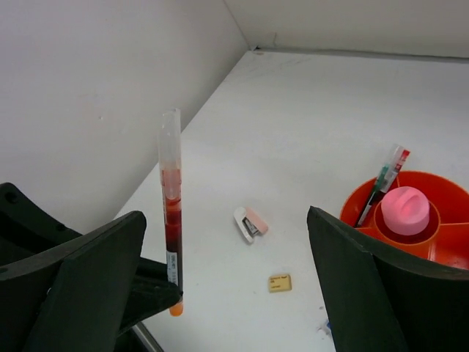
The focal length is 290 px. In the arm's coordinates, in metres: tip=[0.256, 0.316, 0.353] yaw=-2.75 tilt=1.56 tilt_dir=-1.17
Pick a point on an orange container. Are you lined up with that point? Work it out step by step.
Orange container: pixel (442, 243)
Where the gripper would land, going straight down: (345, 331)
Error right in the picture ≈ 0.138 m
Error up in the picture ≈ 0.070 m
Picture right, in the arm's axes = (cos(yaw), sin(yaw)) = (cos(-2.75), sin(-2.75)) = (-0.924, -0.382)
Picture up, in the arm's axes = (-sin(yaw), cos(yaw)) = (0.382, -0.924)
Move = error right × picture right + error up × picture up = 0.138 × (-0.924, -0.382) + 0.070 × (0.382, -0.924) = (-0.101, -0.117) m
New position = tip + move = (0.256, 0.316) + (-0.101, -0.117) = (0.155, 0.199) m
Length of the move = √((-0.101)² + (-0.117)²) = 0.155 m
Lined up (within 0.02 m)? 0.155 ≥ 0.02, so no
